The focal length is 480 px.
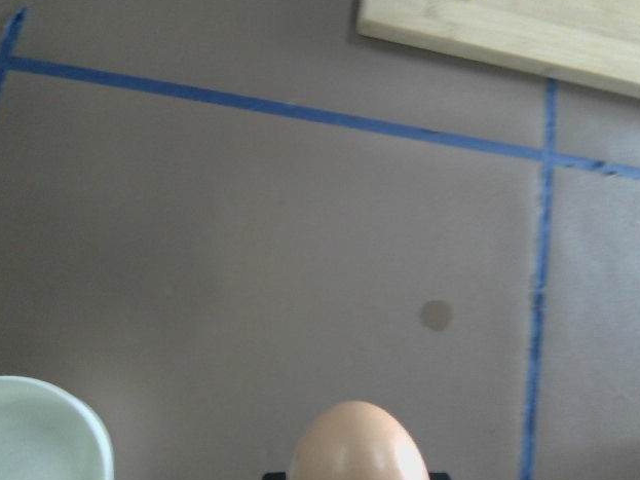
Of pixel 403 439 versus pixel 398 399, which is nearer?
pixel 403 439

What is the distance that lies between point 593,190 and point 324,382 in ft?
0.90

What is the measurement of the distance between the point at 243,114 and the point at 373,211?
11.9 centimetres

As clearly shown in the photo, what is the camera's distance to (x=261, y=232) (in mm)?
339

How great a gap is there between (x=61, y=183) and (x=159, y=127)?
7.5cm

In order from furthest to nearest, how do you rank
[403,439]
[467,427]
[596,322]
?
1. [596,322]
2. [467,427]
3. [403,439]

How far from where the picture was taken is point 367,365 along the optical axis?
1.097 feet

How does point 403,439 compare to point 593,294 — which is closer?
point 403,439

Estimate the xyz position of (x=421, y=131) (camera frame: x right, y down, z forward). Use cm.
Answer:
(7.9, -8.5, 37.3)

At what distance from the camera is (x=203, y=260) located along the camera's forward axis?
12.89 inches

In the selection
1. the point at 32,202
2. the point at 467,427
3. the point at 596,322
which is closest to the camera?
the point at 32,202

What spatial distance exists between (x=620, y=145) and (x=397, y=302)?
0.25 m

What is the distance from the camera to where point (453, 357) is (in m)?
0.35

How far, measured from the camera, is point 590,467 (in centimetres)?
35.1

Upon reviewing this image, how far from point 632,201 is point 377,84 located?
239 mm

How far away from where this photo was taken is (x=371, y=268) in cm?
34.9

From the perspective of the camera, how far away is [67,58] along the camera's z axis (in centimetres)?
33.7

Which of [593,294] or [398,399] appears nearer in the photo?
[398,399]

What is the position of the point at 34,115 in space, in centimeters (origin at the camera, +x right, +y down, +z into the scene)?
(-19.4, -8.4, 32.5)

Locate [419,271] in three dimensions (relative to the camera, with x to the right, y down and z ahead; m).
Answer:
(0.074, 0.024, 0.355)

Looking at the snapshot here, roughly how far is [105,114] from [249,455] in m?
0.25

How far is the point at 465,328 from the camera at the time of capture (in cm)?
35.4

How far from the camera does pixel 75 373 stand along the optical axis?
0.977 feet
